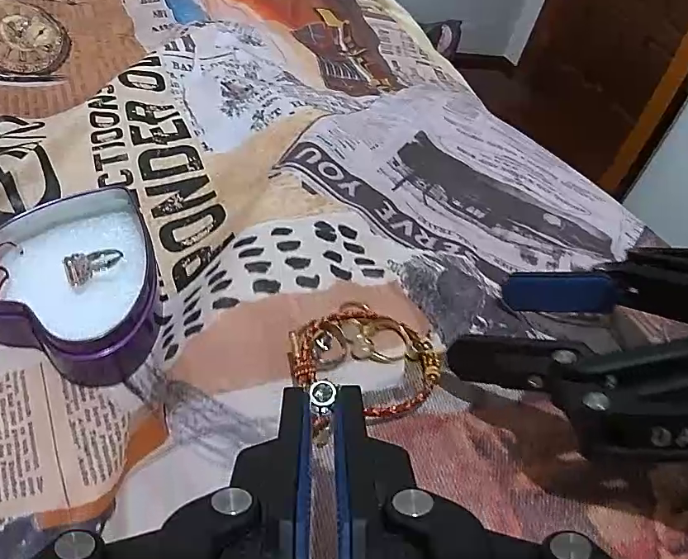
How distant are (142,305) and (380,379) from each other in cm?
10.7

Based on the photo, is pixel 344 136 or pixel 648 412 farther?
pixel 344 136

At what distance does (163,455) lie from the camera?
0.537 feet

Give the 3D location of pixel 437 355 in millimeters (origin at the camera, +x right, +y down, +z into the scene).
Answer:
(40, 33, 214)

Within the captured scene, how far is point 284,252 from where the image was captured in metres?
0.238

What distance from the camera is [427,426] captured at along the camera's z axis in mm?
182

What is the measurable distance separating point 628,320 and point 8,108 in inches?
21.65

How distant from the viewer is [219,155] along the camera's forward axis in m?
0.330

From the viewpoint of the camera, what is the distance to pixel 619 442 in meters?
0.122

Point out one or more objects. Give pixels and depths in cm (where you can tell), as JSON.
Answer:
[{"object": "small stone ring", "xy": [324, 395]}, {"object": "purple heart-shaped tin", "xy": [68, 281], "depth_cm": 21.8}]

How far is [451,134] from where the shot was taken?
1.338 ft

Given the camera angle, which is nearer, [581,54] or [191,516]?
[191,516]

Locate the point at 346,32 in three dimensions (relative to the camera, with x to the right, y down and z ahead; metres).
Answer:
(0.005, -0.328, 0.620)

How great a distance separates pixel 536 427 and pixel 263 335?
0.381ft

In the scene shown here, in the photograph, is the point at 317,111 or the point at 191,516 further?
the point at 317,111

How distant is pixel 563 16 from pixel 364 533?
2.278 meters

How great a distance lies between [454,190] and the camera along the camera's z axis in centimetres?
34.6

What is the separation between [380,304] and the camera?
0.230 metres
